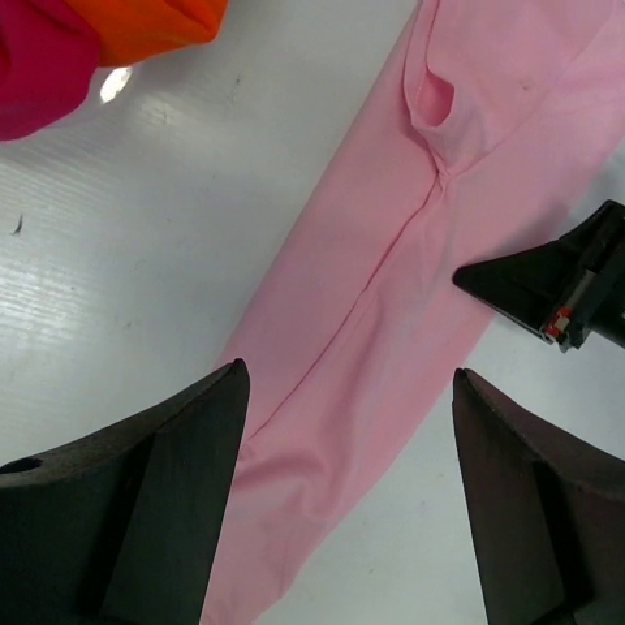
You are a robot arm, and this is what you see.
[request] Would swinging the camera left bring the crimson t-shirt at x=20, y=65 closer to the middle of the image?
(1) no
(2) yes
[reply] (2)
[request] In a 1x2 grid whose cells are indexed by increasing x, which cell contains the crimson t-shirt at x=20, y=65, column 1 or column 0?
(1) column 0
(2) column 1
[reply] (1)
